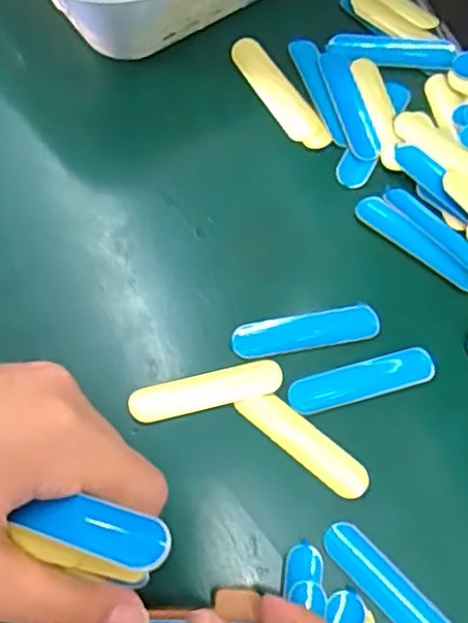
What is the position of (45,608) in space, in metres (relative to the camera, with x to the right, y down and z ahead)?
(-0.055, 0.087, 0.199)

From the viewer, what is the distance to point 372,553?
266mm

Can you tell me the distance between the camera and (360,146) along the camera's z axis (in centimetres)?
31.9

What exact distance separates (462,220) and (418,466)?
111mm

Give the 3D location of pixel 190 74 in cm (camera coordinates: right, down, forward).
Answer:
(-2.2, -11.9, 33.5)

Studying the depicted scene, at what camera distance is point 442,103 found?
33.1 cm

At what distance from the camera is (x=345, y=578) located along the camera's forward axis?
0.860ft

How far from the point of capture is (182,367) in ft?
0.932

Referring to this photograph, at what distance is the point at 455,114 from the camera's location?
32.4cm

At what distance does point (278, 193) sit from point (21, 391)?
0.160 m

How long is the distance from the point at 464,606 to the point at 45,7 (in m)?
0.339

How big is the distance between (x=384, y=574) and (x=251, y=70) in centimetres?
23.3

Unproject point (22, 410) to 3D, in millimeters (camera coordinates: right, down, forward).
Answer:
(-63, 29, 199)

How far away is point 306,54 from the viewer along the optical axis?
0.336 m

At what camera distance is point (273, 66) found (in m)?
0.327

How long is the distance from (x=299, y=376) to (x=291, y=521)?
5.7 centimetres

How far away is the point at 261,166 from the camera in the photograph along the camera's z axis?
1.046 ft

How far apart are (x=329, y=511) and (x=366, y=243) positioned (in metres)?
0.118
